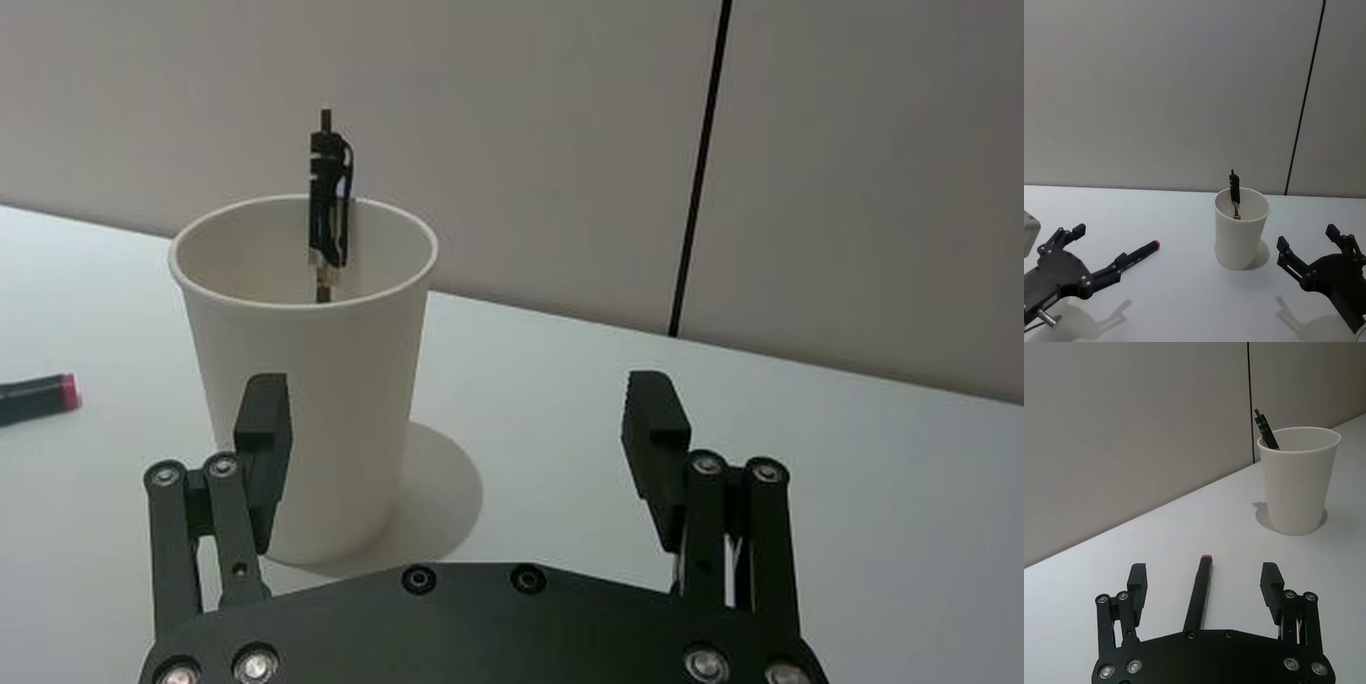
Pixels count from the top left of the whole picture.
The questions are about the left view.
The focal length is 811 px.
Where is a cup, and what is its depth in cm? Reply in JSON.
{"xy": [305, 347], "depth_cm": 23.7}
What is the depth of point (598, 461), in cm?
34.3
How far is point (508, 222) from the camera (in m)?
0.452
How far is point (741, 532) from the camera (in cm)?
14.3
